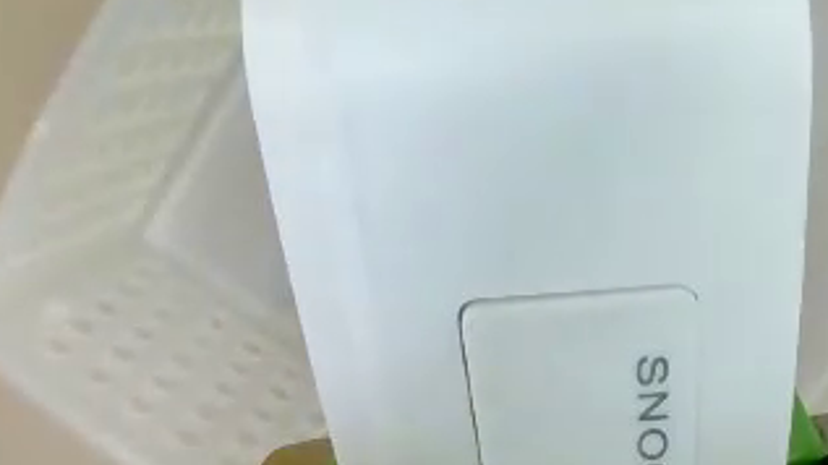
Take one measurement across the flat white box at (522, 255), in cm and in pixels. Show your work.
Real size ≈ 4.5 cm
Endpoints: (288, 266), (802, 244)
Size in the image = √((802 − 288)² + (266 − 244)²) = 514 px
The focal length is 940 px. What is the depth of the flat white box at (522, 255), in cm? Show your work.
Depth = focal length × real size ÷ size in the image = 940 × 4.5 ÷ 514 = 8.2 cm
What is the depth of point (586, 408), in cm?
8.5
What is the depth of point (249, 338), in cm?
24.6
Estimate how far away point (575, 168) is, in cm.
7.6
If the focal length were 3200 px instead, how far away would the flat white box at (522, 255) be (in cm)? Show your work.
Depth = focal length × real size ÷ size in the image = 3200 × 4.5 ÷ 514 = 28.0 cm
